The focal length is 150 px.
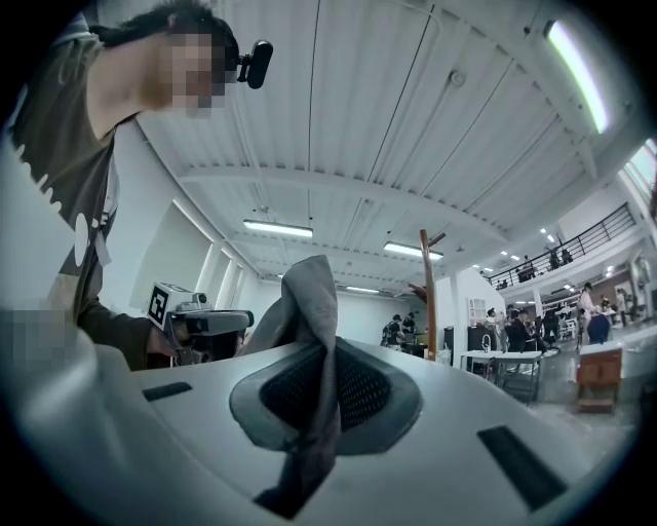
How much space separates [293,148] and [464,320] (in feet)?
14.469

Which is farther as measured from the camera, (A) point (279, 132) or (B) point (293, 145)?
(B) point (293, 145)

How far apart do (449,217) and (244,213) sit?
131.52 inches

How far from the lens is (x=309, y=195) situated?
6.900 ft

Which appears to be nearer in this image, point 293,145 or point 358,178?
point 293,145

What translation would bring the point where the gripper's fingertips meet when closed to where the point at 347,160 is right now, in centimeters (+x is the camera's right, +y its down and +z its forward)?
(20.1, -116.4, 142.4)

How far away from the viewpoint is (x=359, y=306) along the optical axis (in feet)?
16.308

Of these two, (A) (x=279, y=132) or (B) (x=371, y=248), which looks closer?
(A) (x=279, y=132)

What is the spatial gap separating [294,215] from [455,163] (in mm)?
2385

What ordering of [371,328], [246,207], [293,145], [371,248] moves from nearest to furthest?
[293,145] → [246,207] → [371,248] → [371,328]

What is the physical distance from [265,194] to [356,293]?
13.500ft

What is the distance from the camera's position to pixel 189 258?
248.7 cm

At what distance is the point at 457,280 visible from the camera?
119.11 inches

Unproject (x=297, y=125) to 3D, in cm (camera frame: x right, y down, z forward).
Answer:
(-31.7, -131.3, 120.3)

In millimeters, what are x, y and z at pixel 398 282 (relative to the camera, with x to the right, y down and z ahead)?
(2266, 677, 4831)

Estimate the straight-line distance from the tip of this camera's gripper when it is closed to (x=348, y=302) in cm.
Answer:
509.0

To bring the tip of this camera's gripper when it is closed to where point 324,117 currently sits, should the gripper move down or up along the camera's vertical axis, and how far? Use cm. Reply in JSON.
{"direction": "up", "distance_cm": 137.1}

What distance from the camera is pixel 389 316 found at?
4930 mm

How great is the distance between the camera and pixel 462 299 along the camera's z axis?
2867 millimetres

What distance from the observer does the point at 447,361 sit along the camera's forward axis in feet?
8.357

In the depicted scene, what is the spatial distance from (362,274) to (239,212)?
3.741 metres

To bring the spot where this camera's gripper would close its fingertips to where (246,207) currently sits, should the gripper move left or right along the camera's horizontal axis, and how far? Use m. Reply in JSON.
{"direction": "left", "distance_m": 1.442}

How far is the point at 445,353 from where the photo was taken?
103.24 inches

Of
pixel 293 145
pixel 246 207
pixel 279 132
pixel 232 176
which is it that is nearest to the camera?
pixel 279 132

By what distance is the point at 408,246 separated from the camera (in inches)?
95.86

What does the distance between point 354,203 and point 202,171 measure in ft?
7.283

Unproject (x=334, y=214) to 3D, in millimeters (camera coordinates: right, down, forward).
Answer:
(68, -754, 2411)
